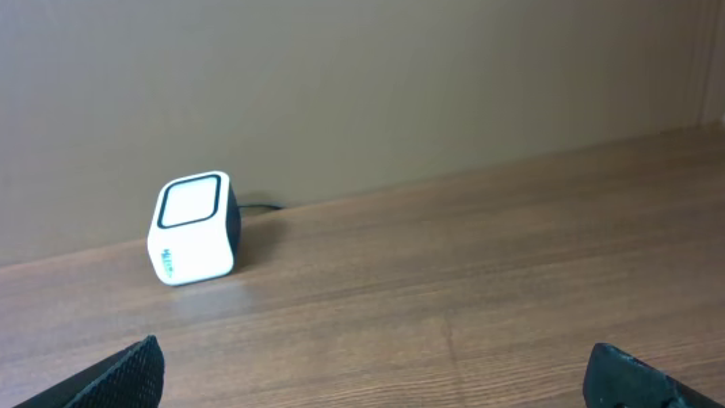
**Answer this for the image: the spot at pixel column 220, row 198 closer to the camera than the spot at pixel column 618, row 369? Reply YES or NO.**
NO.

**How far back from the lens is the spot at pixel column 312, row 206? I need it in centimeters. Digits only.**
62.5

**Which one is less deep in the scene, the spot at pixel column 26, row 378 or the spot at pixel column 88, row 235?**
spot at pixel column 26, row 378

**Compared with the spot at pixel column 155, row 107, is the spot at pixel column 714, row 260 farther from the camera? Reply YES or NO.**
NO.

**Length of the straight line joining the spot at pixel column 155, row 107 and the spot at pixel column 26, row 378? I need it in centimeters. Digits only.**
33.0

